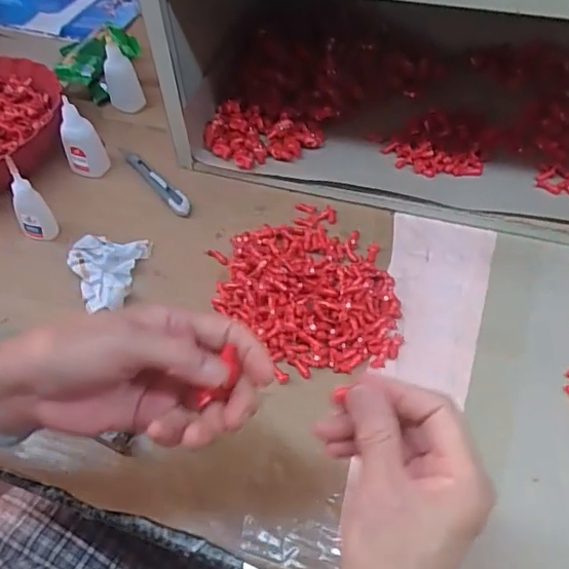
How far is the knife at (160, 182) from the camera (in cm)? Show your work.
Opposite edges: (127, 152), (190, 214)
Physical size across the line of sight ~ 9.4 cm
Size in the image = sqrt((190 - 127)**2 + (214 - 152)**2) = 88 px
Focal length ~ 580 px
Distance from the camera = focal length * physical size / size in the image = 580 * 9.4 / 88 = 62.0 cm
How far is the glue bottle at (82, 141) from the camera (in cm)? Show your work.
Opposite edges: (63, 95), (94, 178)
Physical size across the line of sight ~ 9.4 cm
Size in the image = sqrt((94 - 63)**2 + (178 - 95)**2) = 89 px
Distance from the camera = focal length * physical size / size in the image = 580 * 9.4 / 89 = 61.3 cm
